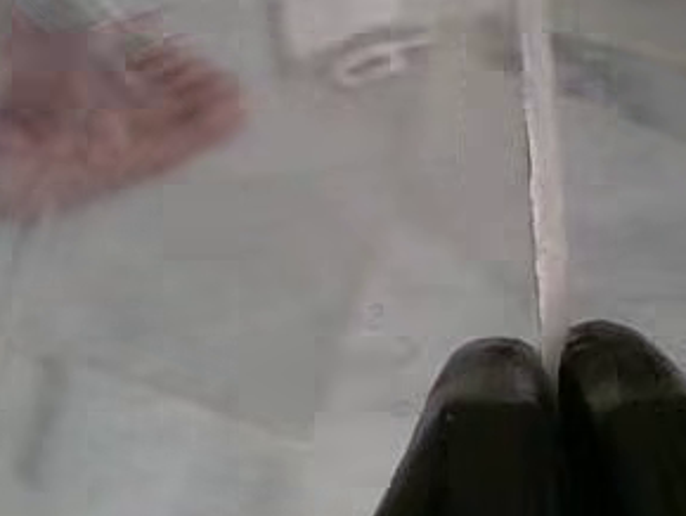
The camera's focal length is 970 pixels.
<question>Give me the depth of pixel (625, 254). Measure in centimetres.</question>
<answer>61.6cm.</answer>
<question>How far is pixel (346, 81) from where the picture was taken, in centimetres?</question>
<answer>16.5cm.</answer>
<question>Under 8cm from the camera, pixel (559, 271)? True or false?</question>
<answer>False.</answer>
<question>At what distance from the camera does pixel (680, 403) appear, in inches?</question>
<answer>2.8in.</answer>
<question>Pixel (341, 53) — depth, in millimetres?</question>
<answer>167mm.</answer>
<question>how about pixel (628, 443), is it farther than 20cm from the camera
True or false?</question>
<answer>False.</answer>
